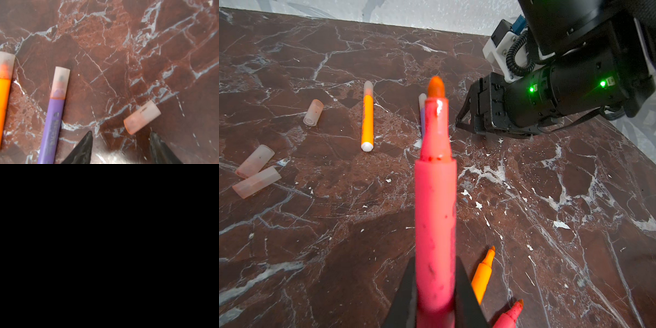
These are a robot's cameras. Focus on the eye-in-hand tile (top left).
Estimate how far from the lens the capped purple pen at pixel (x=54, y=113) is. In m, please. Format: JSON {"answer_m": 0.107}
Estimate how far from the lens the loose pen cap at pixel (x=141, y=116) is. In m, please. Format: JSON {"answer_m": 0.092}
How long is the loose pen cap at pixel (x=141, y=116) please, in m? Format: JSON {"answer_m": 0.039}
